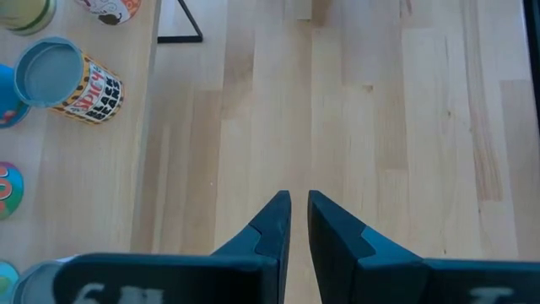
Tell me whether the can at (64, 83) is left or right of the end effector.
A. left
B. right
A. left
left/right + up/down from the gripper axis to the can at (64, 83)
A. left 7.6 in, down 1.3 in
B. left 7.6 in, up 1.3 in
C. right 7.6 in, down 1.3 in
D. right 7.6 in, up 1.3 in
B. left 7.6 in, up 1.3 in
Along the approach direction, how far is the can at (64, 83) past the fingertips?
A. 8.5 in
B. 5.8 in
B. 5.8 in
